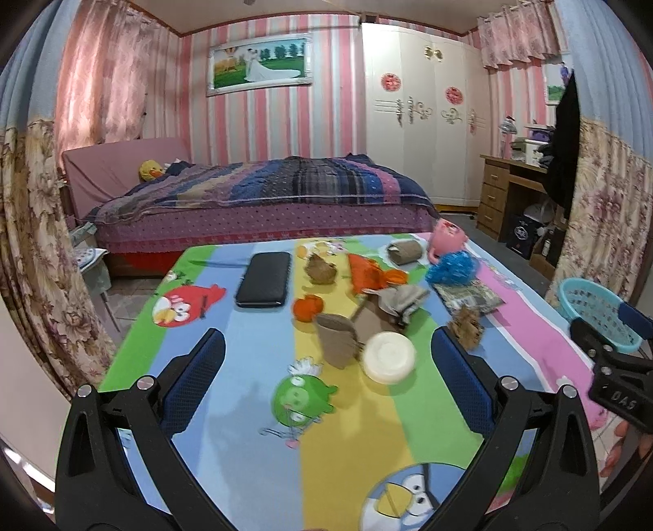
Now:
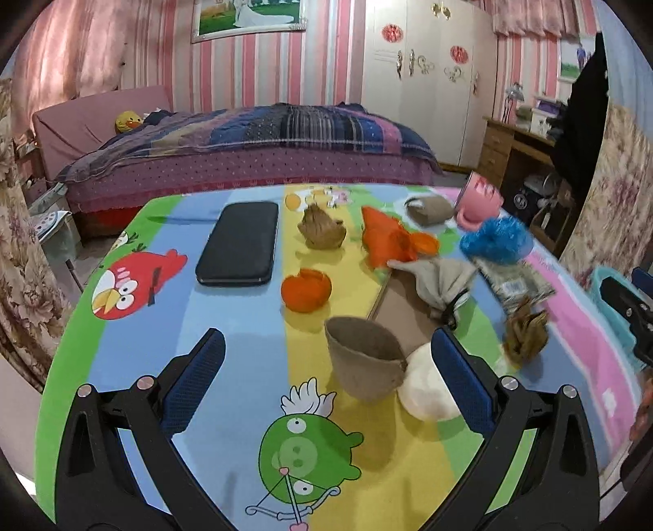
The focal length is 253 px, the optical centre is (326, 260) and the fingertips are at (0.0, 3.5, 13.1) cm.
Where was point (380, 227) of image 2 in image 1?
[358, 267]
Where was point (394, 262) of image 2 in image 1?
[367, 289]
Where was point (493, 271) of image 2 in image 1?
[447, 292]
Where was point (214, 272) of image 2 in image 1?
[247, 298]
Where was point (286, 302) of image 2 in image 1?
[295, 316]
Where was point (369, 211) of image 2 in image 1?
[352, 256]
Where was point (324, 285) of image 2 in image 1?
[318, 303]
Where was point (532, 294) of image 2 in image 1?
[480, 306]
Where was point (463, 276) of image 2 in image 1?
[414, 295]
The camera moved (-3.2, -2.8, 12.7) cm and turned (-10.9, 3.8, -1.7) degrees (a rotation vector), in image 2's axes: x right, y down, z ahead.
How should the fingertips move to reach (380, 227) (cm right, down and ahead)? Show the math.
Same point in image 1: (358, 267)
Lens distortion: small
With the camera's turn undone = (358, 267) rotated by (10.9, -3.8, 1.7) degrees = (342, 219)
Disparity in x = 342 - 380 = -38 px
Pixels from centre = 342 - 326 = 16 px
Depth = (focal length × move right - pixels from centre × move ahead) / disparity = (253 × (-3.2) - 16 × 12.7) / (-38) = (-809.6 - 203.2) / (-38) = -1012.8 / (-38) = 26.7 cm
Right of the camera = (x - centre x) × depth / focal length = (380 - 326) × 26.7 / 253 = 5.7 cm
Down from the camera = (y - centre y) × depth / focal length = (227 - 260) × 26.7 / 253 = -3.5 cm
From the fingertips = (right, down, depth) - fingertips = (5.7, -3.5, 26.7) - (0.0, 3.5, 13.1) = (5.7, -7.0, 13.6) cm
Would the fingertips close on that exact spot? no
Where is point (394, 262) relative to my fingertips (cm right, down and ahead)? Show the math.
Same point in image 1: (367, 289)
Lens distortion: small
With the camera's turn undone = (367, 289) rotated by (10.9, -3.8, 1.7) degrees = (350, 242)
Disparity in x = 350 - 394 = -44 px
Pixels from centre = 350 - 326 = 24 px
Depth = (focal length × move right - pixels from centre × move ahead) / disparity = (253 × (-3.2) - 24 × 12.7) / (-44) = (-809.6 - 304.8) / (-44) = -1114.4 / (-44) = 25.3 cm
Right of the camera = (x - centre x) × depth / focal length = (394 - 326) × 25.3 / 253 = 6.8 cm
Down from the camera = (y - centre y) × depth / focal length = (262 - 260) × 25.3 / 253 = 0.2 cm
From the fingertips = (right, down, depth) - fingertips = (6.8, 0.2, 25.3) - (0.0, 3.5, 13.1) = (6.8, -3.3, 12.2) cm
Would the fingertips close on that exact spot? no
